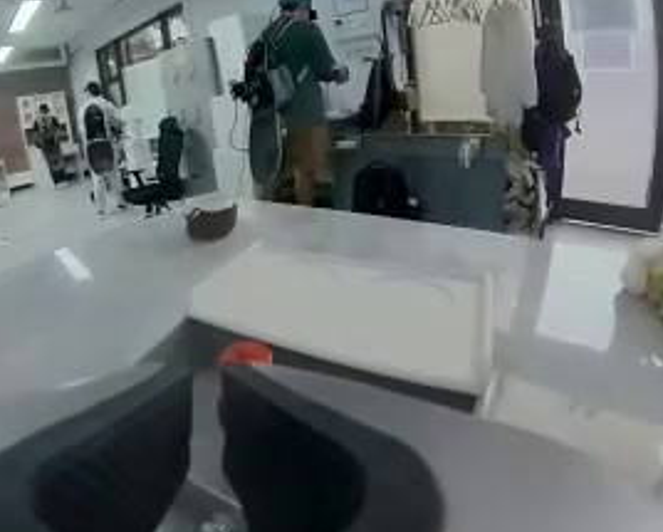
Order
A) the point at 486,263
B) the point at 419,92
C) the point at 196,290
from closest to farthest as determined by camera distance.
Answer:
the point at 196,290
the point at 486,263
the point at 419,92

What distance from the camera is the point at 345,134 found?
97.77 inches

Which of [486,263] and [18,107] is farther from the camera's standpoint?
[18,107]

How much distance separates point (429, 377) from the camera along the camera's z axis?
0.261 meters

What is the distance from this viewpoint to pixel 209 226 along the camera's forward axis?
626 mm

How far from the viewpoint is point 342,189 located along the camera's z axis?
2.580 metres

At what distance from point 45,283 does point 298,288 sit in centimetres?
42.3

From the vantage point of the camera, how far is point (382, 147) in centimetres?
231.6

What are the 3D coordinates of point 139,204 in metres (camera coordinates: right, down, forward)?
(-1.866, -0.566, 3.321)

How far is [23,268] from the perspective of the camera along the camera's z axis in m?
0.513

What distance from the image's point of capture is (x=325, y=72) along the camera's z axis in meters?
1.998

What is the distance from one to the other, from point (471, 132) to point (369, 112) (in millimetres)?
749

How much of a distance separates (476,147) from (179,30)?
370.8 cm

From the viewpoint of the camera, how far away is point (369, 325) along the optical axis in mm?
312

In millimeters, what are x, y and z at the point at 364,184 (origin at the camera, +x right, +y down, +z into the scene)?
(209, -475, 2258)

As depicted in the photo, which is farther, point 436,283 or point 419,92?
point 419,92

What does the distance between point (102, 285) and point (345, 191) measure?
219.9cm

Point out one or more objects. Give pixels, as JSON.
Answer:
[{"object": "red cap", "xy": [246, 355]}]
